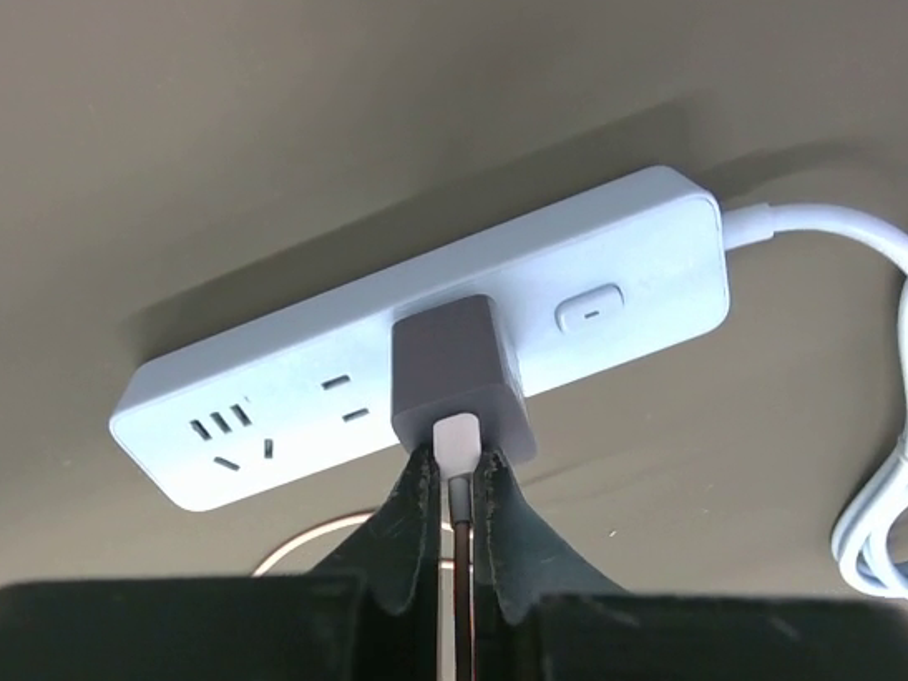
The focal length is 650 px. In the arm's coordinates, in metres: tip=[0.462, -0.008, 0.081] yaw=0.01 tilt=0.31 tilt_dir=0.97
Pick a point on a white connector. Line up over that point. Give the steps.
White connector: at (460, 434)
Spot straight below the gripper: (423, 321)
Gap right in the image ≈ -0.001 m
Gap up in the image ≈ 0.016 m (measured in the arm's xy plane; from this camera angle, the point appears below the landing spot)
Image right, in the arm's axes = (cos(yaw), sin(yaw)) = (cos(0.01), sin(0.01)) = (1.000, 0.010)
Image up, in the arm's axes = (-sin(yaw), cos(yaw)) = (-0.010, 1.000)
Move = gap right * image right + gap up * image up = -0.001 * (1.000, 0.010) + 0.016 * (-0.010, 1.000) = (-0.001, 0.016) m
Goal = tip + move = (0.462, -0.008) + (-0.001, 0.016) = (0.461, 0.008) m
Distance to move = sqrt((-0.001)^2 + 0.016^2) = 0.016 m
Lined up before the move (within 0.02 m)? 0.016 < 0.02, so yes
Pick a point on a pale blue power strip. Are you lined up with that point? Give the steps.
Pale blue power strip: at (629, 261)
Spot straight below the gripper: (423, 321)
Gap right in the image ≈ 0.050 m
Gap up in the image ≈ 0.029 m
Image right, in the arm's axes = (cos(yaw), sin(yaw)) = (cos(0.01), sin(0.01)) = (1.000, 0.010)
Image up, in the arm's axes = (-sin(yaw), cos(yaw)) = (-0.010, 1.000)
Move = gap right * image right + gap up * image up = 0.050 * (1.000, 0.010) + 0.029 * (-0.010, 1.000) = (0.050, 0.030) m
Goal = tip + move = (0.462, -0.008) + (0.050, 0.030) = (0.512, 0.022) m
Distance to move = sqrt(0.050^2 + 0.030^2) = 0.058 m
Lined up (within 0.02 m)? 0.058 >= 0.02, so no
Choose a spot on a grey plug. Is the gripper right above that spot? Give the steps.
Grey plug: at (447, 352)
Spot straight below the gripper: (423, 321)
Gap right in the image ≈ -0.001 m
Gap up in the image ≈ 0.022 m (measured in the arm's xy plane; from this camera angle, the point appears below the landing spot)
Image right, in the arm's axes = (cos(yaw), sin(yaw)) = (cos(0.01), sin(0.01)) = (1.000, 0.010)
Image up, in the arm's axes = (-sin(yaw), cos(yaw)) = (-0.010, 1.000)
Move = gap right * image right + gap up * image up = -0.001 * (1.000, 0.010) + 0.022 * (-0.010, 1.000) = (-0.001, 0.022) m
Goal = tip + move = (0.462, -0.008) + (-0.001, 0.022) = (0.461, 0.014) m
Distance to move = sqrt((-0.001)^2 + 0.022^2) = 0.022 m
Lined up (within 0.02 m)? 0.022 >= 0.02, so no
